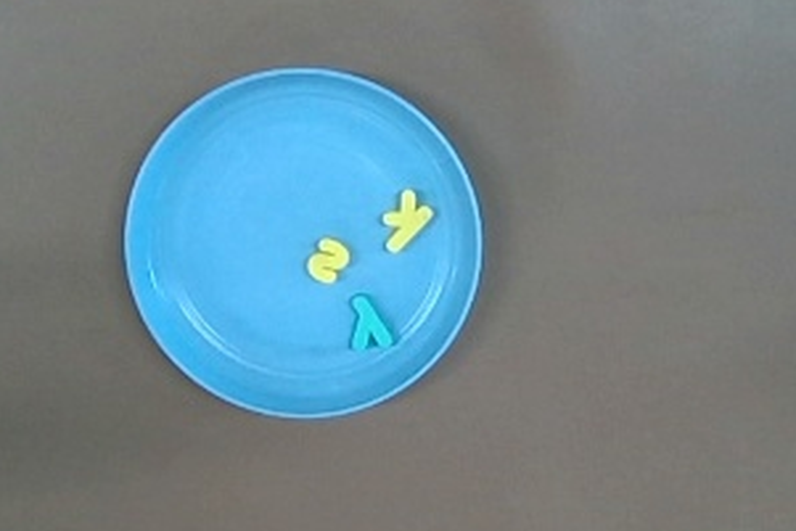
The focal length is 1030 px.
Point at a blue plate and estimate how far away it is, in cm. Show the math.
Pixel: (223, 231)
Endpoints: (122, 244), (482, 244)
Apparent span = 482 - 122 = 360 px
Actual span: about 20.1 cm
Distance from the camera = focal length * actual span / apparent span = 1030 * 20.1 / 360 = 57.5 cm
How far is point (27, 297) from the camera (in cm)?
59.5
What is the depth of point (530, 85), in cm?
58.5
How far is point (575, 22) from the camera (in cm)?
58.0
